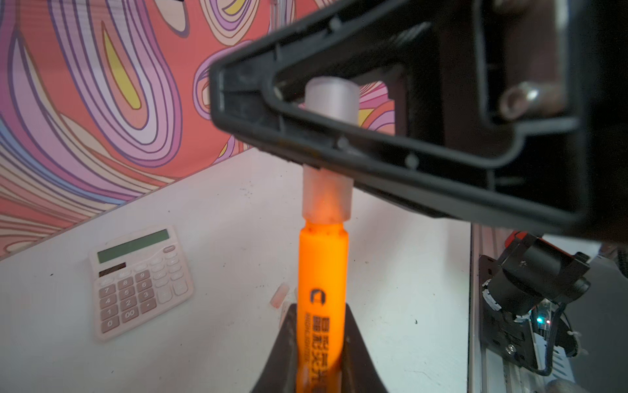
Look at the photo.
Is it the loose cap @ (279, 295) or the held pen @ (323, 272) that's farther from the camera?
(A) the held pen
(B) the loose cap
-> B
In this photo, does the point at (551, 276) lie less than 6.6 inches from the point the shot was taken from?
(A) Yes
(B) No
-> B
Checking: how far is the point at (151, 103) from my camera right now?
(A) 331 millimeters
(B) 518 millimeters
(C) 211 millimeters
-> B
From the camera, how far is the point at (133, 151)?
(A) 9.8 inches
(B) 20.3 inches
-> B
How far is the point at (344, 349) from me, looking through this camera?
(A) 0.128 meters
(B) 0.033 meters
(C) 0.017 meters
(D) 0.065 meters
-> D
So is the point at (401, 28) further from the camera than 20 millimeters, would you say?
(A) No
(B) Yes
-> B
